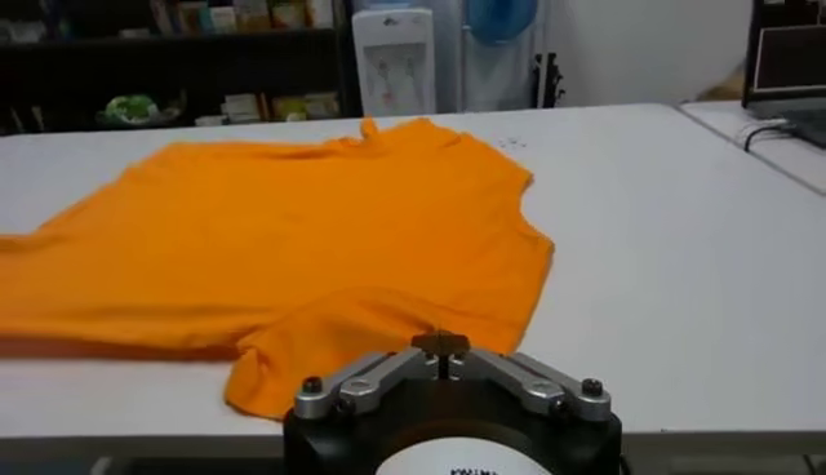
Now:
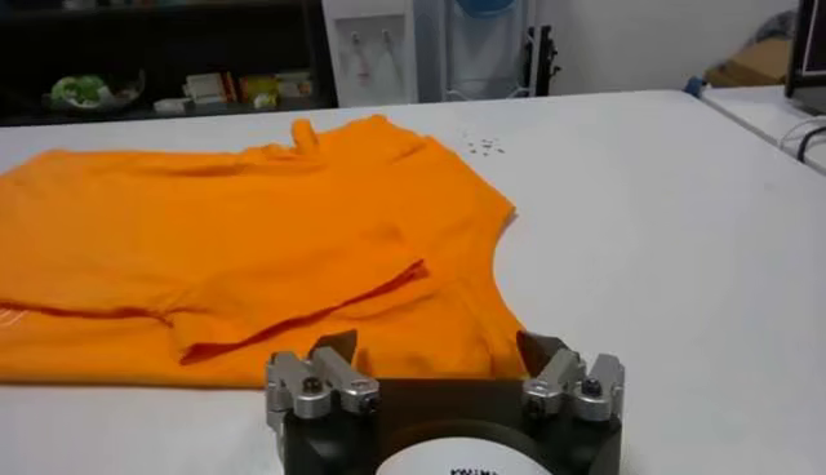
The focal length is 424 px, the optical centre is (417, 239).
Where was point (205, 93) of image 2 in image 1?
[241, 111]
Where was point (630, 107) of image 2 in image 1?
[622, 116]
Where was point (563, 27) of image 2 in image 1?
[566, 55]
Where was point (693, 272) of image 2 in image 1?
[661, 214]
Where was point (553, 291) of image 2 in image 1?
[566, 224]
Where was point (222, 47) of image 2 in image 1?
[257, 70]
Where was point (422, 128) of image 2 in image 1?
[458, 128]
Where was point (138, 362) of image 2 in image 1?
[300, 260]
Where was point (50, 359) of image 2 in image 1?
[241, 260]
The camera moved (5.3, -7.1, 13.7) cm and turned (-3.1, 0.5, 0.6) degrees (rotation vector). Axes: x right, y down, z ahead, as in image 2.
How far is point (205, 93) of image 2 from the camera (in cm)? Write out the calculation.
Same point in image 1: (241, 111)
Lens distortion: small
Corrected for the turn = (241, 111) rotated by (3.1, -0.5, -0.6) degrees = (232, 87)
Shift in x = 232 − 205 = 27 px
Pixels from centre = 232 − 417 = -185 px
Depth = (focal length × move right − pixels from centre × move ahead) / shift = (424 × 5.3 − (-185) × 13.7) / 27 = (2247.2 − (-2534.5)) / 27 = 4781.7 / 27 = 177.1 cm
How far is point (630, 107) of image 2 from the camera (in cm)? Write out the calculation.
Same point in image 1: (622, 116)
Lens distortion: small
Corrected for the turn = (622, 116) rotated by (3.1, -0.5, -0.6) degrees = (620, 89)
Shift in y = 89 − 107 = -18 px
Pixels from centre = 89 − 239 = -150 px
Depth = (focal length × move down − pixels from centre × move ahead) / shift = (424 × (-7.1) − (-150) × 13.7) / (-18) = (-3010.4 − (-2055)) / (-18) = -955.4 / (-18) = 53.1 cm
